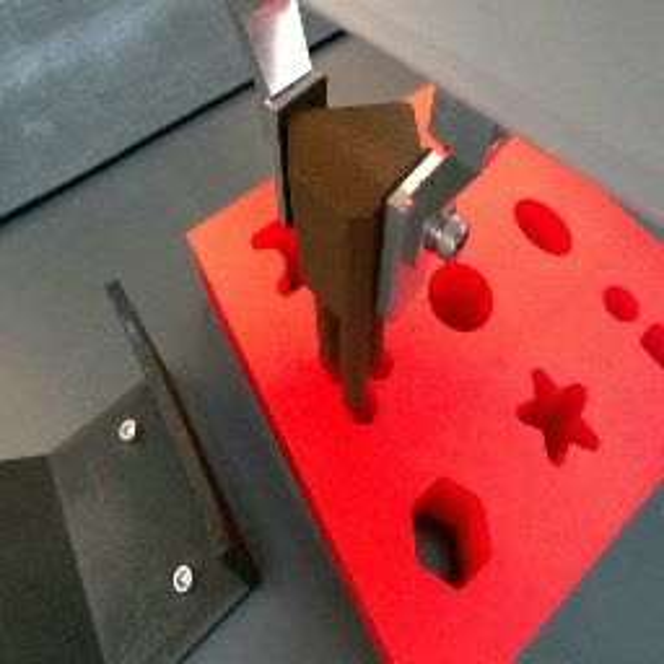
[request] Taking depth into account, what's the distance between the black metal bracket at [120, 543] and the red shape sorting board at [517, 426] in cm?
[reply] Approximately 20.7 cm.
